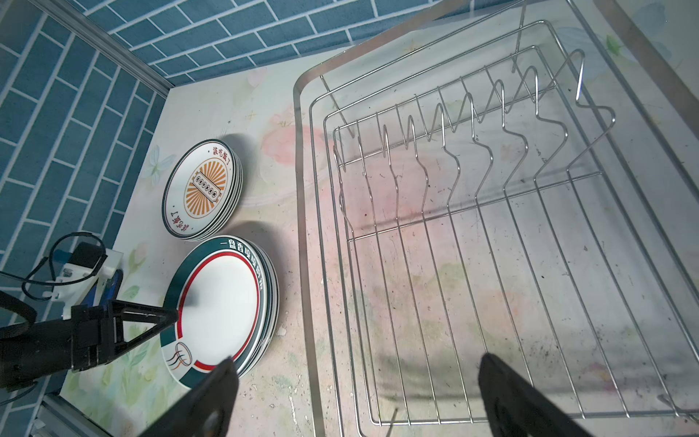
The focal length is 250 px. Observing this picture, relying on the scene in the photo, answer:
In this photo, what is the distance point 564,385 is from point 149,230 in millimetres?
731

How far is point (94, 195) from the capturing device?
576mm

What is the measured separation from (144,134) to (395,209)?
732mm

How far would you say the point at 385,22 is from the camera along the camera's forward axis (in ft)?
1.448

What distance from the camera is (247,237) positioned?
431 millimetres

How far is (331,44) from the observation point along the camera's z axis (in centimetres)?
50.1

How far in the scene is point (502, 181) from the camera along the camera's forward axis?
0.301 meters

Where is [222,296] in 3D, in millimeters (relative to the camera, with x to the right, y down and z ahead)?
(-215, 102, 397)

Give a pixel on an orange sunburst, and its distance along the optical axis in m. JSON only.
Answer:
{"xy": [204, 189], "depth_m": 0.455}

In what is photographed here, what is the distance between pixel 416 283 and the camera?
309 mm

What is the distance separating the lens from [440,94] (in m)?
0.360

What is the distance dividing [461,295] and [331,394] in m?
0.199

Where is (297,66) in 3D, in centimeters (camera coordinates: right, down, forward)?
(-11.5, -30.6, 49.3)

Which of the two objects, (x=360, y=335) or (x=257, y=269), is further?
(x=257, y=269)

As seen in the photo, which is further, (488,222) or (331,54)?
(331,54)

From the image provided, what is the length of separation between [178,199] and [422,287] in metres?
0.472

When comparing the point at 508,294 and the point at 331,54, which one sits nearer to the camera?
the point at 508,294

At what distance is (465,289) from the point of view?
28.7cm

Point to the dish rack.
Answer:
(302, 227)
